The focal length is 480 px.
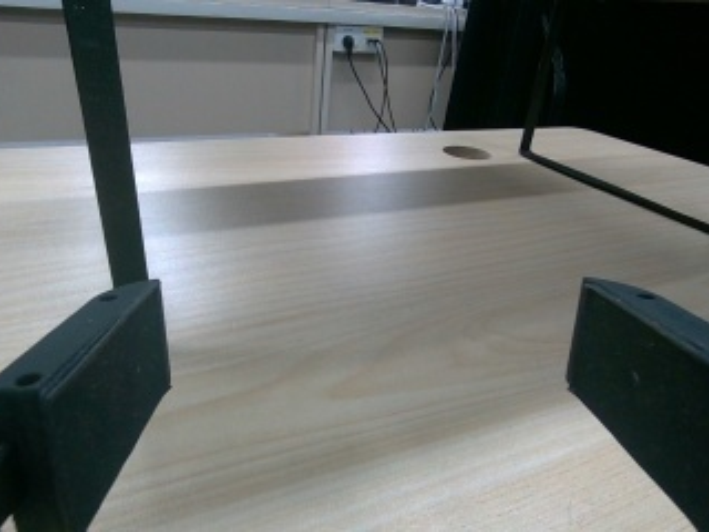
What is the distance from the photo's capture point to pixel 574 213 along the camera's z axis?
319 mm

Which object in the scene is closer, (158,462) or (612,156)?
(158,462)

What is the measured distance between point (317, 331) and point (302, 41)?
4.823 feet

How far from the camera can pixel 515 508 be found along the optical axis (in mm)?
124

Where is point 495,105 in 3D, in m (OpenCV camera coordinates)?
(0.403, -0.463, 1.410)

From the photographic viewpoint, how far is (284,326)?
18.1 cm

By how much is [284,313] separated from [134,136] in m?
1.39

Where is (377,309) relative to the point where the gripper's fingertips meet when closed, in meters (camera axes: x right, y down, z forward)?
(0.006, 0.010, 0.084)

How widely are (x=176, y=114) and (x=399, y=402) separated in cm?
144.2

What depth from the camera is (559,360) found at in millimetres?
181

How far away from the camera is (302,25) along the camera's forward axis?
1.44m

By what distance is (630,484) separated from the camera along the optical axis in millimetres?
136

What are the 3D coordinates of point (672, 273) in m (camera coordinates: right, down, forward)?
(0.163, 0.004, 0.255)

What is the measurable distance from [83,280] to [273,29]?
1.40m

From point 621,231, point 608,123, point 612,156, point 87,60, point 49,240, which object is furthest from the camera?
point 608,123

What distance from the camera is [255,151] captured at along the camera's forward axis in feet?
1.22

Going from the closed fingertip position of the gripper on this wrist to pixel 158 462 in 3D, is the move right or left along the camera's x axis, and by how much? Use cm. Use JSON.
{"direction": "left", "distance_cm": 5.6}

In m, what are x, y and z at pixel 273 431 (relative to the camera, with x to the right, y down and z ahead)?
(-0.023, 0.048, 0.138)

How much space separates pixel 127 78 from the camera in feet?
4.26

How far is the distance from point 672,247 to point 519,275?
0.382 feet

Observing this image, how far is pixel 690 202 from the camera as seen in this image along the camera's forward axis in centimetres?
36.2

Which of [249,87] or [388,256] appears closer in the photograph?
[388,256]

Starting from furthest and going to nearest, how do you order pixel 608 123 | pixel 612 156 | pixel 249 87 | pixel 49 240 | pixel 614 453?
1. pixel 249 87
2. pixel 608 123
3. pixel 612 156
4. pixel 49 240
5. pixel 614 453

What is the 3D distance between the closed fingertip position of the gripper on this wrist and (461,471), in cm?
5.8

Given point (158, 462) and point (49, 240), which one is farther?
point (49, 240)

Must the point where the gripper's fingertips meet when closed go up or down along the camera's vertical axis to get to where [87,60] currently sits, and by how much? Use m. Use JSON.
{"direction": "up", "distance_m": 0.059}

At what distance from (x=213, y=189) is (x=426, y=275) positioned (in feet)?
0.49
